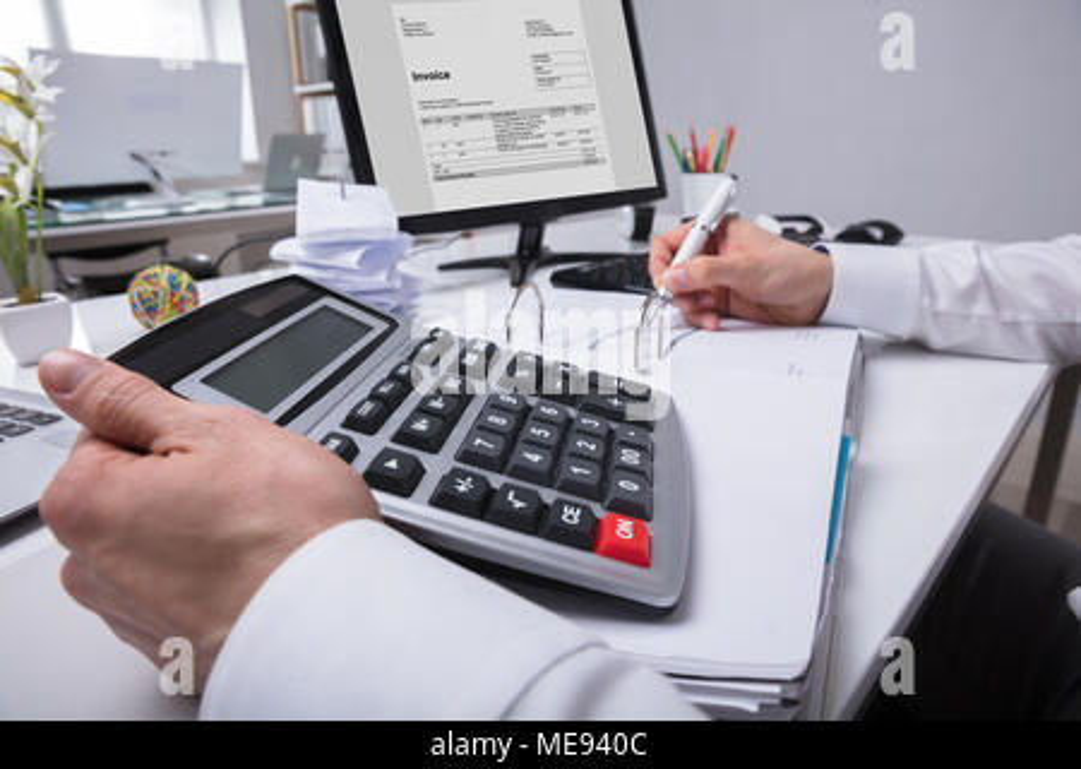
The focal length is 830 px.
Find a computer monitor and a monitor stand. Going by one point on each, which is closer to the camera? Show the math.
Computer monitor: at (142, 121), depth ≈ 187.1 cm
Monitor stand: at (532, 255), depth ≈ 100.9 cm
Compare the depths: 100.9 < 187.1
Closer to the camera: monitor stand
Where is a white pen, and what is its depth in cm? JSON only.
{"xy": [705, 227], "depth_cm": 76.0}
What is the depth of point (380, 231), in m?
0.76
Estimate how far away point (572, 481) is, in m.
0.41
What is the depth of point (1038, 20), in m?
1.35
